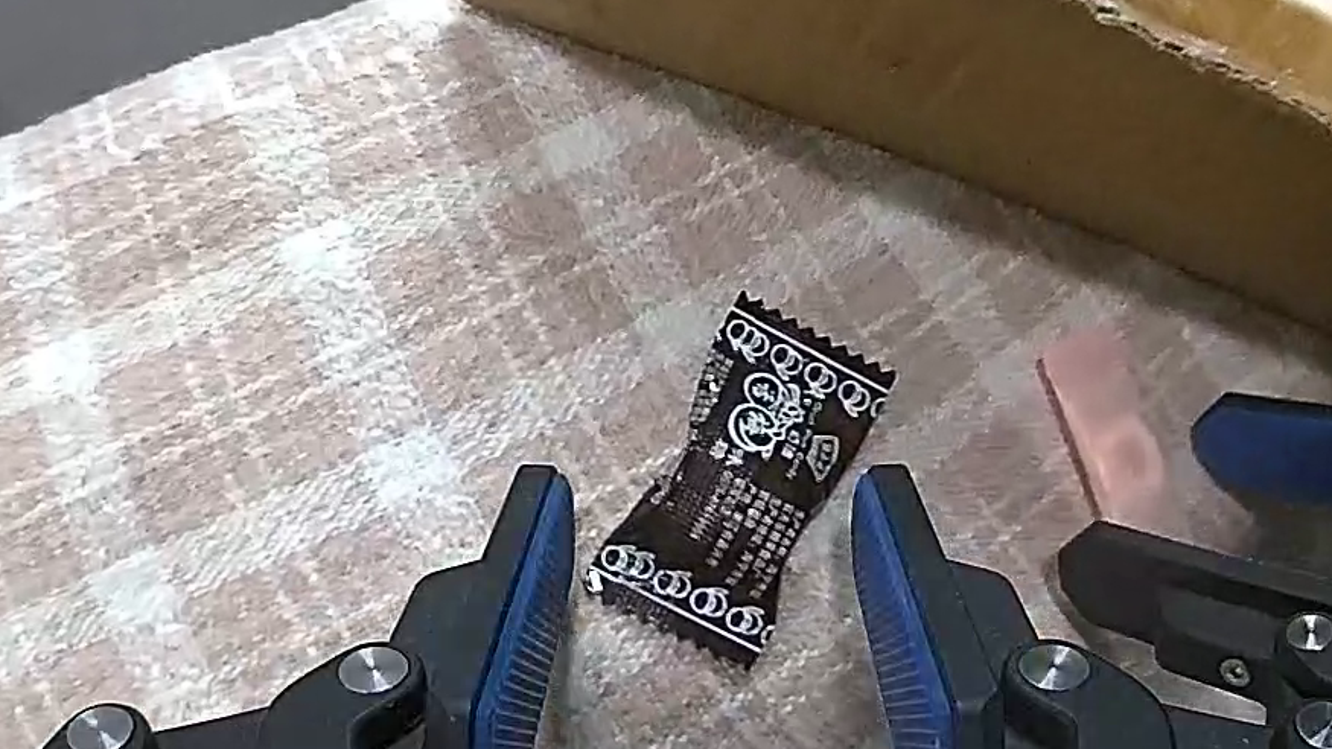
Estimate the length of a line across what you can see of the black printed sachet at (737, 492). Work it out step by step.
Real size ≈ 4.9 cm
Opposite edges: (667, 626), (821, 336)
Apparent size = √((821 - 667)² + (626 - 336)²) = 328 px
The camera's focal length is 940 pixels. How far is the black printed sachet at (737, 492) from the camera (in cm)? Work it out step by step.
Distance = focal length · real size / apparent size = 940 · 4.9 / 328 = 14.0 cm
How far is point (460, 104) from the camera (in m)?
0.159
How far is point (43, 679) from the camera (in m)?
0.099
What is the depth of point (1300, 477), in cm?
14.4
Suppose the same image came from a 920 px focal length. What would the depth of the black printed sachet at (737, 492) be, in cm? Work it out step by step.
Distance = focal length · real size / apparent size = 920 · 4.9 / 328 = 13.7 cm
